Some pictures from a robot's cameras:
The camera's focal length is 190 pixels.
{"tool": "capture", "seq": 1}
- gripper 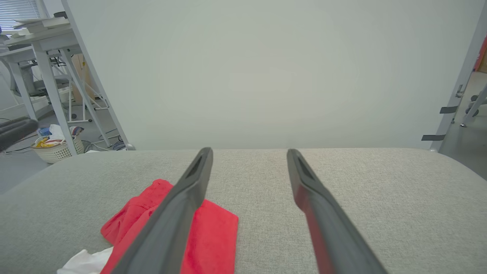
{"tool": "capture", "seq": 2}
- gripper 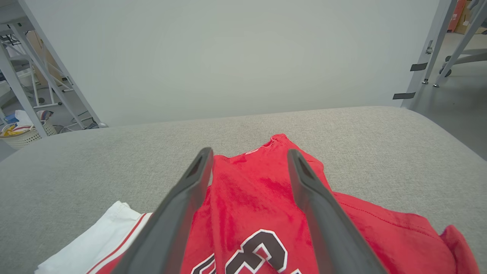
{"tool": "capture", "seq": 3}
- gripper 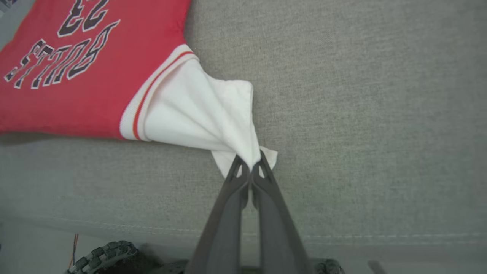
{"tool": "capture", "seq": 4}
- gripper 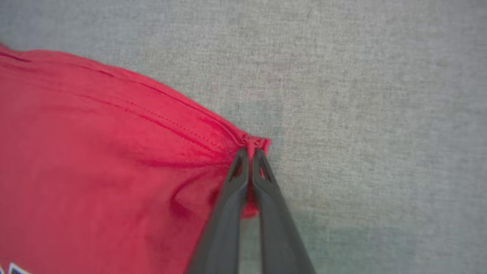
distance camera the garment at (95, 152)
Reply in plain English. Depth: 0.105 m.
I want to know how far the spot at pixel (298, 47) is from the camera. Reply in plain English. I'd estimate 0.102 m.
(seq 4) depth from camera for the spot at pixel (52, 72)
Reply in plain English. Depth: 0.107 m.
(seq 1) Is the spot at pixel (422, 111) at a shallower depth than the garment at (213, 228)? Nope.
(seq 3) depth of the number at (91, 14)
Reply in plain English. 0.185 m, roughly.
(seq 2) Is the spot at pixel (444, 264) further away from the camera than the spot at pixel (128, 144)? Nope.
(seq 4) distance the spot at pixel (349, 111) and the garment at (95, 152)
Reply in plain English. It's about 0.144 m.
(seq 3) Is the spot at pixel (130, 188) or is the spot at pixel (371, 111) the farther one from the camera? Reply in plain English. The spot at pixel (130, 188) is deeper.
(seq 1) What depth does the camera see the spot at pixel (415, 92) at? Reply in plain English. Estimated at 0.521 m.
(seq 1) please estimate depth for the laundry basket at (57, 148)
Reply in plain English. I'd estimate 1.212 m.
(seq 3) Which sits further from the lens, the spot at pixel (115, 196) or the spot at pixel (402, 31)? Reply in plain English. That's the spot at pixel (115, 196).
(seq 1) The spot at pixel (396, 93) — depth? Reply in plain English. It's roughly 0.534 m from the lens.
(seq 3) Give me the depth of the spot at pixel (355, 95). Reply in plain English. About 0.118 m.
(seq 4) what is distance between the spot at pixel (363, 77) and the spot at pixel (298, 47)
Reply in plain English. Looks like 0.039 m.
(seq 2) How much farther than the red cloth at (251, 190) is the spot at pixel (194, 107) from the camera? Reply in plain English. Around 0.457 m deeper.
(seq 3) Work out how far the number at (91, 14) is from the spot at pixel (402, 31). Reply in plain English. That's roughly 0.276 m.
